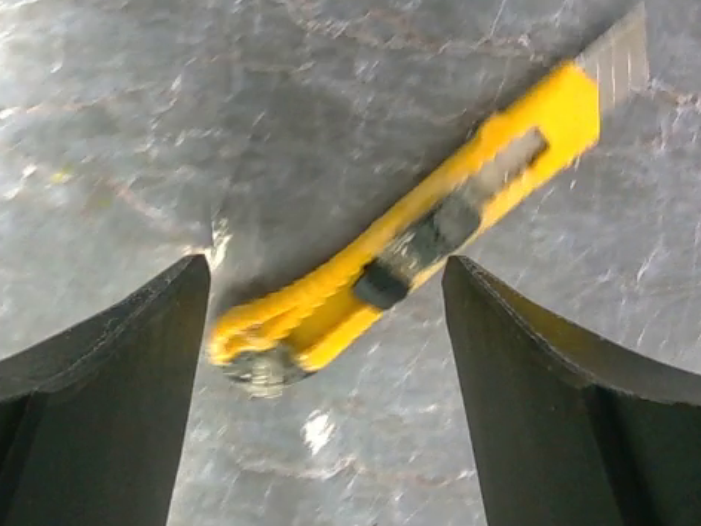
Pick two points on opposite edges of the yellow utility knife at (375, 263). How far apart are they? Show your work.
Physical span ≈ 14.8 cm
Opposite edges: (227, 374), (646, 63)
Apparent span = √((646 − 227)² + (374 − 63)²) = 522 px
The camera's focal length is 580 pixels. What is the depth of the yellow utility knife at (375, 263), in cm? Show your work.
Distance = focal length × physical span / apparent span = 580 × 14.8 / 522 = 16.4 cm
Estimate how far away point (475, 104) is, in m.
0.157
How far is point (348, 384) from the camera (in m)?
0.189
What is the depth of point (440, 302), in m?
0.181
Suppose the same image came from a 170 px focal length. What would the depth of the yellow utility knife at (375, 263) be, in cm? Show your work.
Distance = focal length × physical span / apparent span = 170 × 14.8 / 522 = 4.8 cm
